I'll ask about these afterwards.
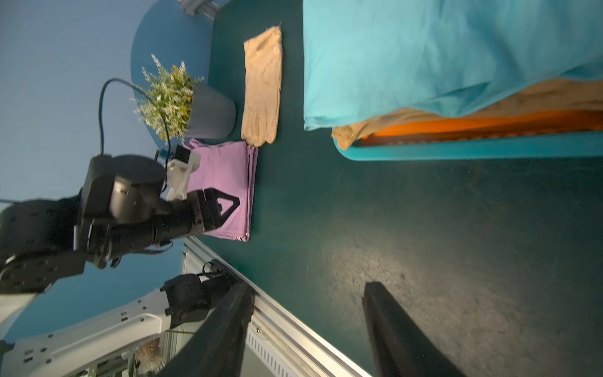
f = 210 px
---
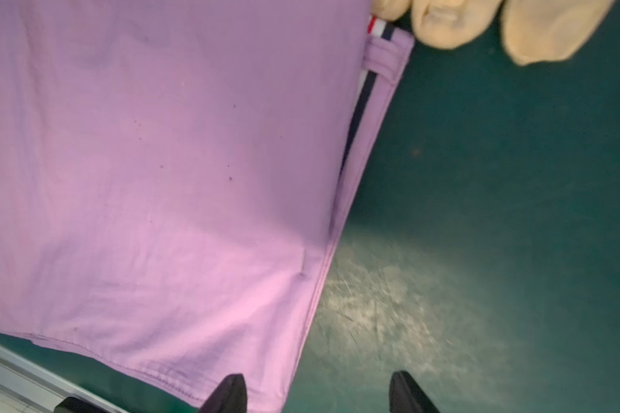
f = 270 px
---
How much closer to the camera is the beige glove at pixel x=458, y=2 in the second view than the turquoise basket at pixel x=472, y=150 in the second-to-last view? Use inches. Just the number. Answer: 2.0
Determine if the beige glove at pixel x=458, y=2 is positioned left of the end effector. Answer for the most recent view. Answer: Nope
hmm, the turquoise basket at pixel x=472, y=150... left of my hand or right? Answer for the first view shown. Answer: right
